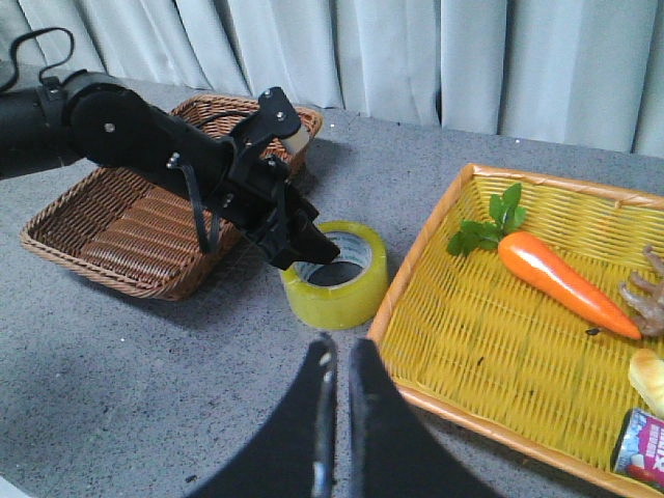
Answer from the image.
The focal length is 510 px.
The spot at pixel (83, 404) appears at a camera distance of 488 millimetres.
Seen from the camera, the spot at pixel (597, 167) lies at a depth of 624 millimetres.
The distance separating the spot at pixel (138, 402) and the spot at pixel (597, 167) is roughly 576 millimetres.
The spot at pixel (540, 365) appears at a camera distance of 441 millimetres.
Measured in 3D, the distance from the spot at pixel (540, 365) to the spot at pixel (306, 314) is 219 millimetres.
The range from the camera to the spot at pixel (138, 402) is 482 millimetres.
